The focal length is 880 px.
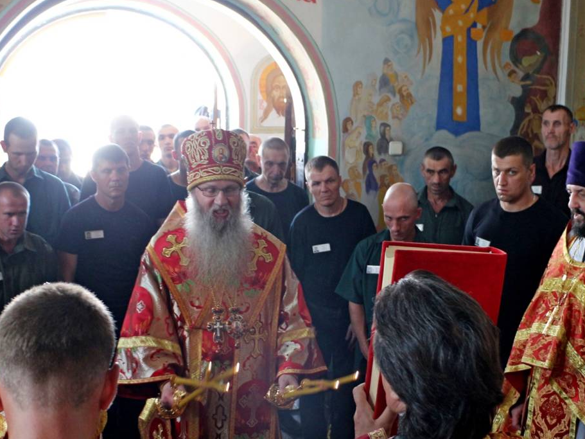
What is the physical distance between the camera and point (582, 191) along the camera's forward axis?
3895 mm

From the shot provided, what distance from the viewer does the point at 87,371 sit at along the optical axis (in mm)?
1648

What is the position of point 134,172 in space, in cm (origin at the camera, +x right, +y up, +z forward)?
(-118, 35, 660)

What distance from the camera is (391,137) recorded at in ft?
26.8

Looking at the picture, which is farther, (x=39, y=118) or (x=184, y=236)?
(x=39, y=118)

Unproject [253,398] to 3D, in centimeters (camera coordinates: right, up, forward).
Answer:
(-17, -79, 386)

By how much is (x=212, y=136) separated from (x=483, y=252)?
1.49 meters

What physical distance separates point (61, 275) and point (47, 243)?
21cm

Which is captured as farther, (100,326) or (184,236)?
(184,236)

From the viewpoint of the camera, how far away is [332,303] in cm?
555

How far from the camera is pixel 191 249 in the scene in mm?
3893

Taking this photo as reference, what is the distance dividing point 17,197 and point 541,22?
5666 millimetres

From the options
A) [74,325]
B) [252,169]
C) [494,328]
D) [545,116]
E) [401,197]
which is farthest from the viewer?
[252,169]

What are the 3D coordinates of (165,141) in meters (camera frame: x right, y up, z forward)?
(-1.28, 0.78, 8.94)

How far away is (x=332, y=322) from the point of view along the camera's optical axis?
5.49 metres

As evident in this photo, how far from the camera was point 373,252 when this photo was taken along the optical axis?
16.6 ft

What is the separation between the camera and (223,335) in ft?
12.5

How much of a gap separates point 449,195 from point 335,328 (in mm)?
1454

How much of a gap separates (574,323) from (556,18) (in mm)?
5552

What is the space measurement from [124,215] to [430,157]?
219 centimetres

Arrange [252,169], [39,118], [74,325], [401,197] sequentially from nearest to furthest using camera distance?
[74,325]
[401,197]
[252,169]
[39,118]

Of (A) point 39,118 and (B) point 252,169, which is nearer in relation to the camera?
(B) point 252,169

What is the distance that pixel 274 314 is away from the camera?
3.96 meters
